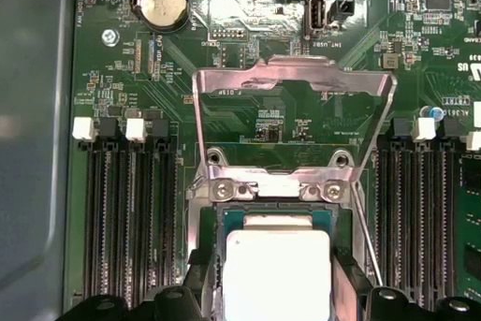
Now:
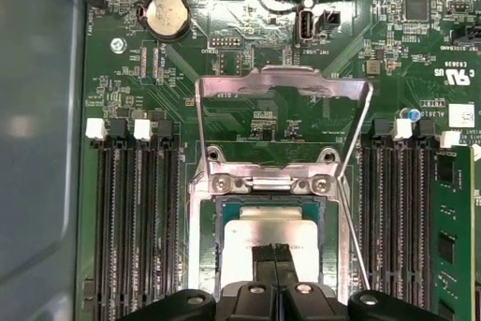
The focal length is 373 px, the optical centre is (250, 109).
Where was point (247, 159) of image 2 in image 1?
[251, 163]
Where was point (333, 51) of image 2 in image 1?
[346, 44]
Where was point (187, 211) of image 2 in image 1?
[185, 219]
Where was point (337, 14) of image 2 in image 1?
[351, 2]
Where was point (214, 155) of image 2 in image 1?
[216, 158]
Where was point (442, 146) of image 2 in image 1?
[468, 148]
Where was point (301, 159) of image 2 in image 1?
[311, 163]
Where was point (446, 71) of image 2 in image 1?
[471, 66]
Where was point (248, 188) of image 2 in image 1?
[253, 195]
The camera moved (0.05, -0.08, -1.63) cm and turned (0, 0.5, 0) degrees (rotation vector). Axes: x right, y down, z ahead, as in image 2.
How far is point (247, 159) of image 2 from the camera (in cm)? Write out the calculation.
In image 1: (251, 163)
Lens distortion: small
Without the rotation = (251, 163) rotated by (0, -0.5, 0) degrees = (248, 163)
Parallax in y = 163 − 159 = 4 px, too small to triangulate
Estimated depth ≈ 17.8 cm
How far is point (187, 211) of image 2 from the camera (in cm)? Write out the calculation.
In image 1: (185, 219)
Lens distortion: small
Without the rotation = (185, 219) rotated by (0, -0.5, 0) degrees = (182, 219)
Parallax in y = 219 − 211 = 8 px, too small to triangulate
Estimated depth ≈ 17.4 cm
